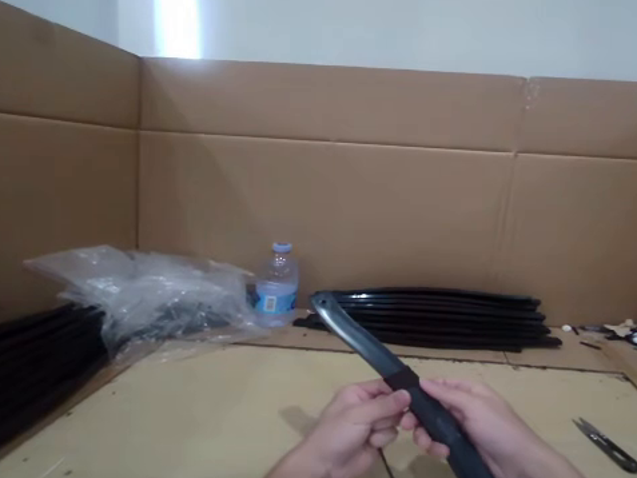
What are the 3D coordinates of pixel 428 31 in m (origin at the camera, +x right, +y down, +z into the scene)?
(0.175, -0.444, 0.623)

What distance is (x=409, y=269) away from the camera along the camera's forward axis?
32.23 inches

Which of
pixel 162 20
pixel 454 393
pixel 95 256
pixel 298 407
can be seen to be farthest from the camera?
pixel 162 20

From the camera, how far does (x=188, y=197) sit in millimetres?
884

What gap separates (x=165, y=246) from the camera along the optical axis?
0.934 meters

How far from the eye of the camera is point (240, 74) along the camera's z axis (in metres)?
0.773

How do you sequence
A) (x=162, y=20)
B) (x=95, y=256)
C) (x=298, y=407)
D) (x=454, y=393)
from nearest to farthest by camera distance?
(x=454, y=393) < (x=298, y=407) < (x=95, y=256) < (x=162, y=20)

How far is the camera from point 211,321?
745 millimetres

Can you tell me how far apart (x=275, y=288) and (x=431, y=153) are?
431 mm

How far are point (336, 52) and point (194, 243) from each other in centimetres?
55.5

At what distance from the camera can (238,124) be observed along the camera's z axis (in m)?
0.807

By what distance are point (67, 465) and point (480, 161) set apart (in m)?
0.753

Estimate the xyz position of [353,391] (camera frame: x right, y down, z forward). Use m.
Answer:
(0.037, 0.196, 0.432)

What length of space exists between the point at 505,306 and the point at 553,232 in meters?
0.209

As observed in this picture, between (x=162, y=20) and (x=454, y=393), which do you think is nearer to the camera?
(x=454, y=393)

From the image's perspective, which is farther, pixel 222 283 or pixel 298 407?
pixel 222 283

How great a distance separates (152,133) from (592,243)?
2.943ft

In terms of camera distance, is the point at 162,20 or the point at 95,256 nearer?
the point at 95,256

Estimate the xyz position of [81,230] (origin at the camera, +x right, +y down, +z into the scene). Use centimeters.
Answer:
(-39.5, -2.5, 81.0)

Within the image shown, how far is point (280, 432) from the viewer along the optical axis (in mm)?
522

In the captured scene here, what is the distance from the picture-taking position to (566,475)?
0.308 metres

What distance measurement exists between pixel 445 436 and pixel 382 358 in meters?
0.098

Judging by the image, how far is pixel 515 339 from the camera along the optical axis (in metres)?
0.719
